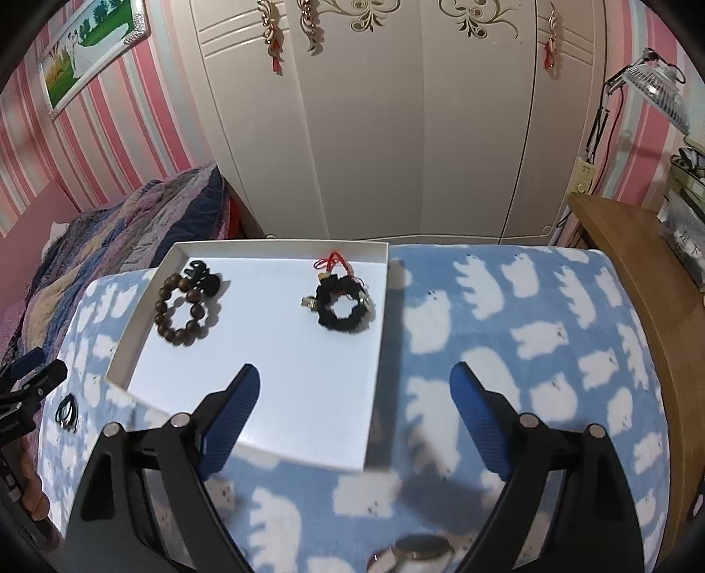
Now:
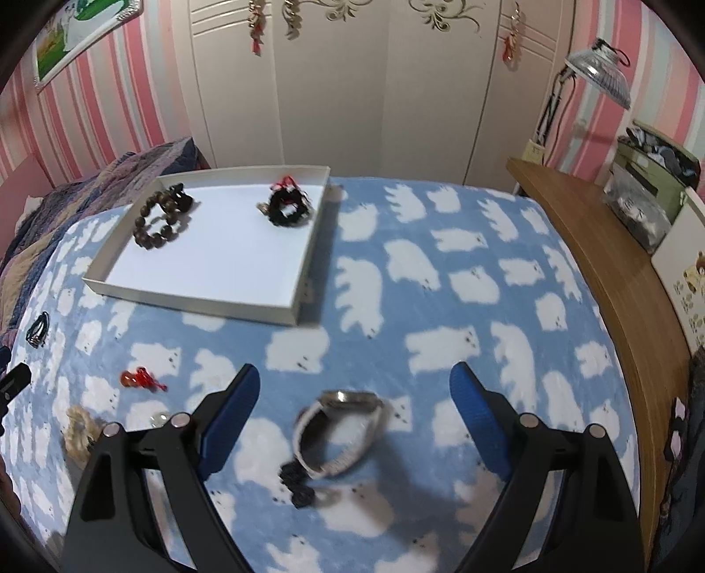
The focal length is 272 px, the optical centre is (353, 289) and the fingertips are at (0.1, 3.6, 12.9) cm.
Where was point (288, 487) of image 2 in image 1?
out of view
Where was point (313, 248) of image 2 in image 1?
[379, 368]
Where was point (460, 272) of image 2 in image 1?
[541, 385]
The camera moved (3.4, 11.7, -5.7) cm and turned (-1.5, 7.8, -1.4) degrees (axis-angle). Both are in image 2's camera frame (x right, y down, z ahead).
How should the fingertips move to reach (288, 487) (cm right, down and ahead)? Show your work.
Match in image 1: out of view, so can't triangulate
Depth ≈ 16.6 cm
Right of the camera ≈ -5.0 cm
Down from the camera ≈ 15.4 cm
From the fingertips = (right, down, depth) − fingertips = (-5.0, 15.4, 16.6) − (0.1, 3.6, 12.9) = (-5.1, 11.8, 3.7) cm
Would closing now pinch that exact spot? no
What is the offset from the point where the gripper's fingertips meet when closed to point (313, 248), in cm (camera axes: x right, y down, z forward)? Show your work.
Match in image 1: (379, 368)
Lens distortion: small
Without the rotation = (379, 368) rotated by (1.5, -7.8, 1.4) degrees = (340, 360)
Disparity in y = 360 − 248 = 112 px
Pixels from centre = 360 − 289 = 71 px
Depth = (focal length × move down − pixels from centre × move ahead) / disparity = (272 × 11.7 − 71 × (-5.7)) / 112 = (3182.4 − (-404.7)) / 112 = 3587.1 / 112 = 32.0 cm
Right of the camera = (x − centre x) × depth / focal length = (313 − 353) × 32.0 / 272 = -4.7 cm
Down from the camera = (y − centre y) × depth / focal length = (248 − 289) × 32.0 / 272 = -4.8 cm
From the fingertips = (right, down, depth) − fingertips = (-4.7, -4.8, 32.0) − (0.1, 3.6, 12.9) = (-4.8, -8.4, 19.1) cm
Would closing now pinch that exact spot? no
